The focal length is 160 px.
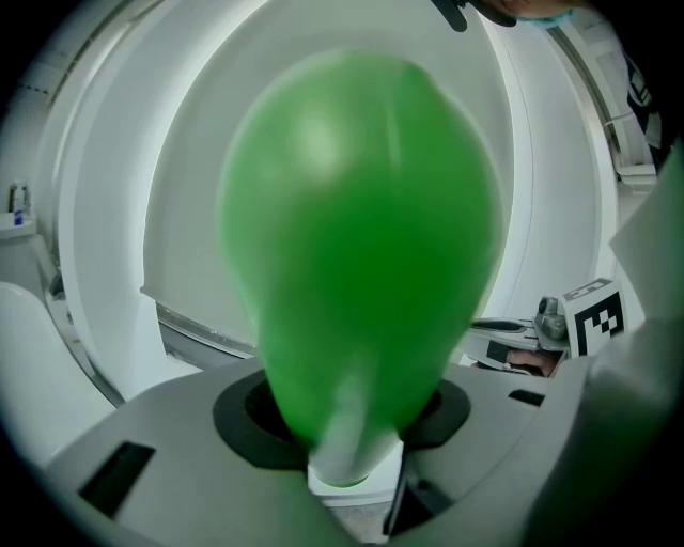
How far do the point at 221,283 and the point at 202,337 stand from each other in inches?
23.89

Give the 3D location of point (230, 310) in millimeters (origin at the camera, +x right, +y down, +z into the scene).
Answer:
(-227, 75, 285)

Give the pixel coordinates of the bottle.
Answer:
[359, 256]

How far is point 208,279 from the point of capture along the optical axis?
268 millimetres

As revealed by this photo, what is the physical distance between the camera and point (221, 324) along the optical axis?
0.292 meters

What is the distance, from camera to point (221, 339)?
63.2 cm

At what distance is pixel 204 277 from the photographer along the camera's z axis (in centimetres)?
26.7

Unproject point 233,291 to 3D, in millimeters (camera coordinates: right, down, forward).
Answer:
(-211, 34, 278)

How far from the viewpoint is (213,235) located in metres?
0.249

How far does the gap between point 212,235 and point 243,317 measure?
171 mm

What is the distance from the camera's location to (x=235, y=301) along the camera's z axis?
283 mm

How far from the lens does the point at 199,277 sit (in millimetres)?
266

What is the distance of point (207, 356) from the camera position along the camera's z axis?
20.16 inches

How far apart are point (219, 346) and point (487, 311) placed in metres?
0.949
